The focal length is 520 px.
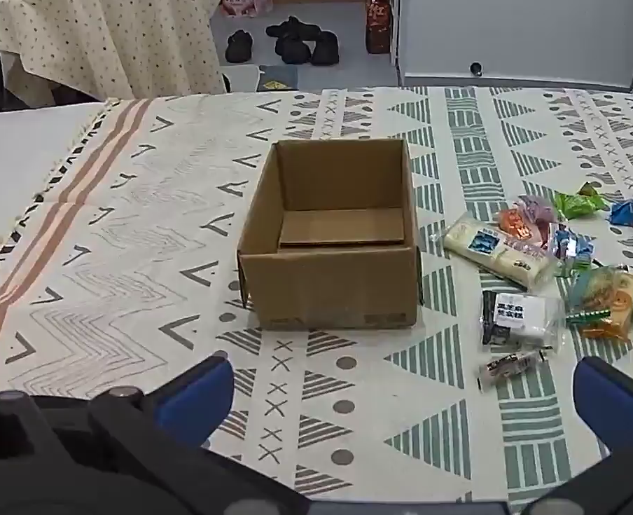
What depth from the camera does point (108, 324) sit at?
1.707 feet

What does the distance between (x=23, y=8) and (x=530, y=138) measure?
0.986 metres

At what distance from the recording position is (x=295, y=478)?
391 mm

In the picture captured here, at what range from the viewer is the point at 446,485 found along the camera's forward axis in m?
0.375

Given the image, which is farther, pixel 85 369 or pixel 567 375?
pixel 85 369

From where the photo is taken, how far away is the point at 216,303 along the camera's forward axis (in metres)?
0.530

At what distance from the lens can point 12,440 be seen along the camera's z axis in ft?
0.258

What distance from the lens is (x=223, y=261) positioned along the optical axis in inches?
22.77

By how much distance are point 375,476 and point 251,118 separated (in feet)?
2.061

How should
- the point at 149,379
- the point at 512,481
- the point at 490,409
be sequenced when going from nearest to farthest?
the point at 512,481 → the point at 490,409 → the point at 149,379

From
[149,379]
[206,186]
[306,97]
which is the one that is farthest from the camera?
[306,97]

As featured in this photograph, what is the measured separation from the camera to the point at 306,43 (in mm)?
2145

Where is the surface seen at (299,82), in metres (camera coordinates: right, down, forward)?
(-0.080, -0.676, 1.952)

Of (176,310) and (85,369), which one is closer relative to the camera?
(85,369)

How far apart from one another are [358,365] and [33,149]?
725 millimetres

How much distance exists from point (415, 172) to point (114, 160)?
471 millimetres

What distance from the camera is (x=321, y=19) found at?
2480 millimetres

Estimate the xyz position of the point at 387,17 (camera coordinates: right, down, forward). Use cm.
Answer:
(26.8, -98.7, 197.7)

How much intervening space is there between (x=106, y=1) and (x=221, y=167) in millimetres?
493

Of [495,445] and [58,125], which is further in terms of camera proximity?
[58,125]

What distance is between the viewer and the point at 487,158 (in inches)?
27.49

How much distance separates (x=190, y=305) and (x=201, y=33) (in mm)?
800

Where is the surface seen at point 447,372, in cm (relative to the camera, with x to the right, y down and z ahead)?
(11.4, 10.3, 44.5)
